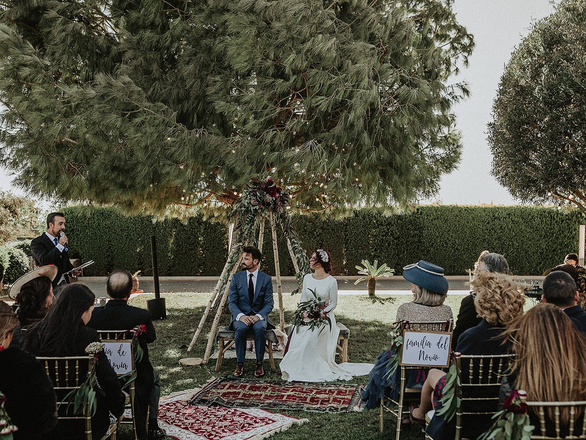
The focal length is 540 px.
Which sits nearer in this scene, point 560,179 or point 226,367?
point 226,367

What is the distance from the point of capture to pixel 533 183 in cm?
1087

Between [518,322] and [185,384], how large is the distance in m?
4.24

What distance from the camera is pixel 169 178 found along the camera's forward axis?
25.2 ft

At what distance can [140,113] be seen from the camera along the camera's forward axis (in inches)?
294

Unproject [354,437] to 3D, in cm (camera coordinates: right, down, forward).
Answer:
(55, 196, 477)

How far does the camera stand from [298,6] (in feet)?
22.4

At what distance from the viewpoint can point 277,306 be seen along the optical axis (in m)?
12.2

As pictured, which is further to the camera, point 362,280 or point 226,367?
point 362,280

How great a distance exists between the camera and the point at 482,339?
3.69 metres

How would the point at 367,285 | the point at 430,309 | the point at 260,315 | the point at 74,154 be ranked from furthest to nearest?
the point at 367,285
the point at 74,154
the point at 260,315
the point at 430,309

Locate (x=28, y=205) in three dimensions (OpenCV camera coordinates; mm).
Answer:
(-9235, -514, 18294)

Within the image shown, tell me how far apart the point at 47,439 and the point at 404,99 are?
5.81 meters

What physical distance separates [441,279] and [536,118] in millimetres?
6873

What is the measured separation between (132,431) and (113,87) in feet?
15.3

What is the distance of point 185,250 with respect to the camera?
1756 centimetres

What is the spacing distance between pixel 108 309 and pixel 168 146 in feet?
11.1

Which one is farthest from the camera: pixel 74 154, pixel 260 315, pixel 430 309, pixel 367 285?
pixel 367 285

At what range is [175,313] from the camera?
11.5 meters

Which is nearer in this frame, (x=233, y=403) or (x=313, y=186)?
(x=233, y=403)

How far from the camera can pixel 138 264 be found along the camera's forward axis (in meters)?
17.5

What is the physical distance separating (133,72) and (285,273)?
10.8 meters

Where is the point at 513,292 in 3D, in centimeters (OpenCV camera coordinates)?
(153, 51, 381)
